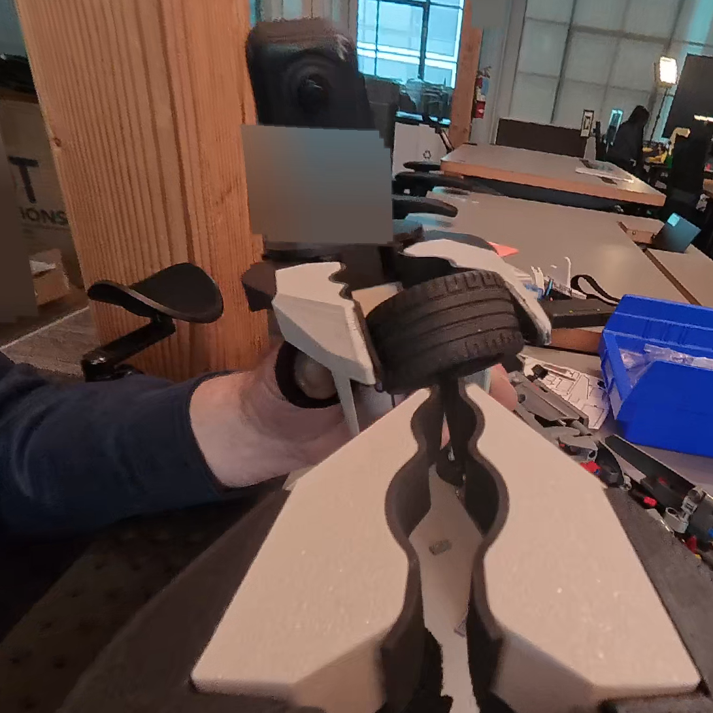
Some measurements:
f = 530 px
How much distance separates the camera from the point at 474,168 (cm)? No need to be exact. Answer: ~182 centimetres
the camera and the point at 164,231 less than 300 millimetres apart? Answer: no
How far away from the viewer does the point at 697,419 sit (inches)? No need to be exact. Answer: ~19 inches
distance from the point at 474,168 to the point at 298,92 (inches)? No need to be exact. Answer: ~67 inches
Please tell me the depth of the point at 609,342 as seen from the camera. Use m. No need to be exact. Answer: ~0.63 metres
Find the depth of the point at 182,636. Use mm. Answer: ~69 millimetres
